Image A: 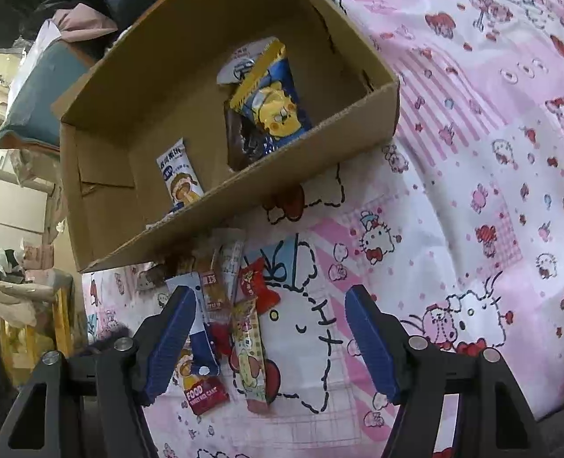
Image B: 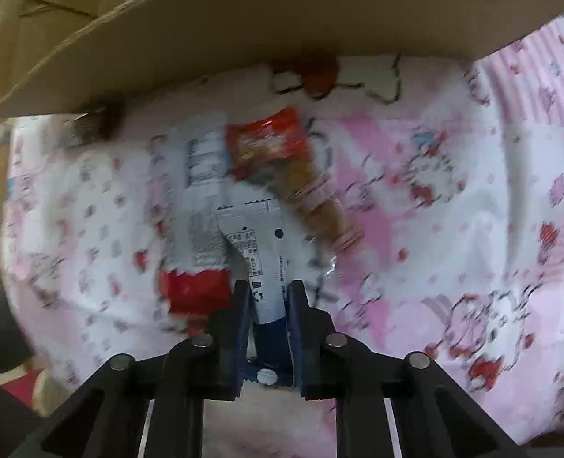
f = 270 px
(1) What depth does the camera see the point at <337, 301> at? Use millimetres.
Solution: 122
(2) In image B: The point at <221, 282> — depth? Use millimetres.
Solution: 123
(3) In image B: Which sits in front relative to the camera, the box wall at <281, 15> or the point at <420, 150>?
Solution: box wall at <281, 15>
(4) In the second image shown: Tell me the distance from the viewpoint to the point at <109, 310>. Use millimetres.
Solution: 154
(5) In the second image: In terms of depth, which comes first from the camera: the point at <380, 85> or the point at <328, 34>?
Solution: point at <328, 34>
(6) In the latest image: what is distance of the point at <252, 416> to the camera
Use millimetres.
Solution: 127
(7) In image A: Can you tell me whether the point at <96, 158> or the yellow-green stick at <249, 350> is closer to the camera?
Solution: yellow-green stick at <249, 350>
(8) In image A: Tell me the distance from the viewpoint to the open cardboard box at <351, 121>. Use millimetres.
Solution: 123
